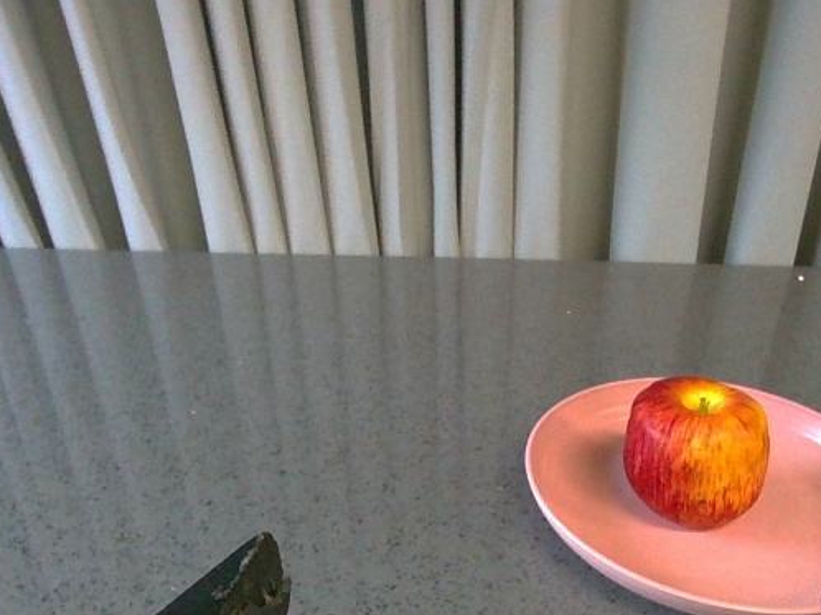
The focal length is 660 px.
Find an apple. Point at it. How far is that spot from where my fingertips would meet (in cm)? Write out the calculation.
Where the fingertips would meet: pixel (545, 542), depth ~ 10.2 cm
Apple: pixel (696, 452), depth ~ 29.7 cm
Forward = object depth - fingertip depth = 29.7 - 10.2 = 19.5 cm
Right of the fingertips ~ 8.5 cm
Down from the fingertips ~ 0.1 cm
Total distance = sqrt(forward**2 + right**2 + down**2) = sqrt(19.5**2 + 8.5**2 + 0.1**2) = 21.3 cm
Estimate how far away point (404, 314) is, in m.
0.591
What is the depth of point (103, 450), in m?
0.392
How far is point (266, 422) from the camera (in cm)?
42.2
